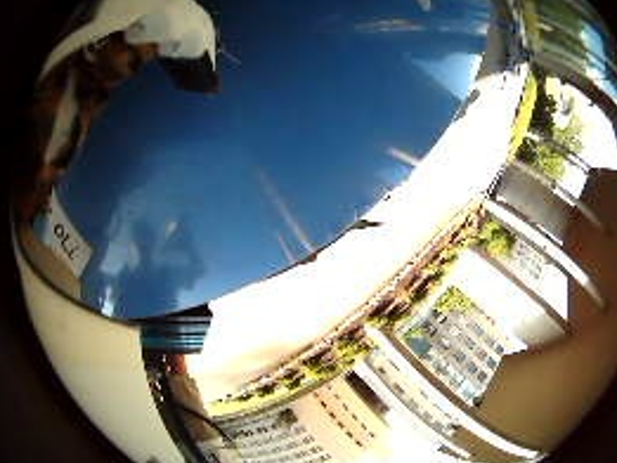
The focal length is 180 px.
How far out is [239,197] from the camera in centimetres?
12.8

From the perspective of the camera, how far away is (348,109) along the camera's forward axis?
11.9cm

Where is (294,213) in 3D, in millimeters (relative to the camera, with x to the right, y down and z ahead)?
(-13, -16, 165)

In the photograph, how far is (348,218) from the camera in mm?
214

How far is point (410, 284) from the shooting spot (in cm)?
462.0

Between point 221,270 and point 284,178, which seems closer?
point 284,178

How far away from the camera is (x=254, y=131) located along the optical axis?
101 millimetres

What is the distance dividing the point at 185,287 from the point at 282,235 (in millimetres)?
112

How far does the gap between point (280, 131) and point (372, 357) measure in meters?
6.420

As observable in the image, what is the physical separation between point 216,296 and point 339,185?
0.589 ft

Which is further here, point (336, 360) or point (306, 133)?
point (336, 360)

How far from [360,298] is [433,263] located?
2989mm

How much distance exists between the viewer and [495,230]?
16.227 ft

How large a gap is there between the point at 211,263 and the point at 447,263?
21.874 feet

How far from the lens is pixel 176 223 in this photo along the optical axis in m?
0.115

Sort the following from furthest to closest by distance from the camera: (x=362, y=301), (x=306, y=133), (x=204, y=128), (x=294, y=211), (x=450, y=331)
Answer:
1. (x=450, y=331)
2. (x=362, y=301)
3. (x=294, y=211)
4. (x=306, y=133)
5. (x=204, y=128)

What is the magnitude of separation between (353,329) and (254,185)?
5344 mm

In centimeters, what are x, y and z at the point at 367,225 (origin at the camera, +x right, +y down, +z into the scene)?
(15.1, -1.2, 44.2)

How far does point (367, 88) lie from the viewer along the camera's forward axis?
11.1cm

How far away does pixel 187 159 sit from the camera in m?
0.093

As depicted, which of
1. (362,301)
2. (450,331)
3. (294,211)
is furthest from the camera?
(450,331)

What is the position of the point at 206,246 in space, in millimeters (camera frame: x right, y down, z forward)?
(-85, 15, 141)

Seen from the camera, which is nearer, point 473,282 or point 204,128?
point 204,128
